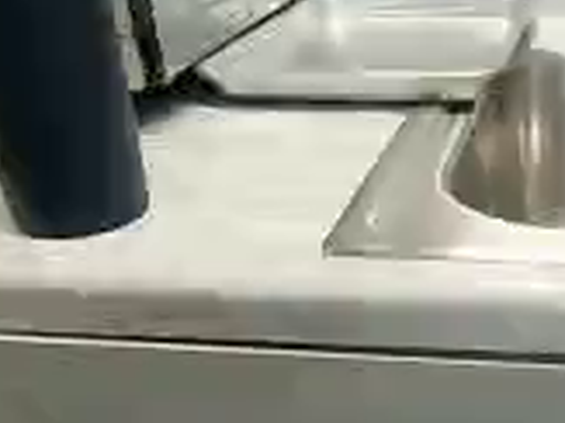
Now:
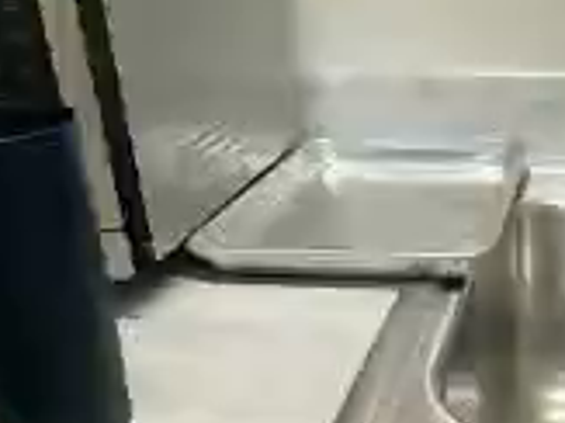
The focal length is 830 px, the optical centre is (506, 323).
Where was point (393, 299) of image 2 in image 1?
[402, 120]
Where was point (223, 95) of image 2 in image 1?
out of view
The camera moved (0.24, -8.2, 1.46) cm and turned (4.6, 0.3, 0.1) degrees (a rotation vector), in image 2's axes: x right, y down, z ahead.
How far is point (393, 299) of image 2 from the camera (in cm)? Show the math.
Same point in image 1: (402, 120)
Lens distortion: small
Without the rotation = (402, 120) rotated by (-4.6, -0.3, -0.1) degrees = (399, 189)
Shift in y = 189 - 299 = -110 px
Pixels from centre = 189 - 323 = -134 px
Depth = (focal length * move down - pixels from centre * move ahead) / shift = (830 * (-8.2) - (-134) * 1.46) / (-110) = (-6806 - (-195.64)) / (-110) = -6610.36 / (-110) = 60.1 cm
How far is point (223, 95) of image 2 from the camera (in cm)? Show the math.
Same point in image 1: out of view, so can't triangulate
Estimated depth: about 67.4 cm
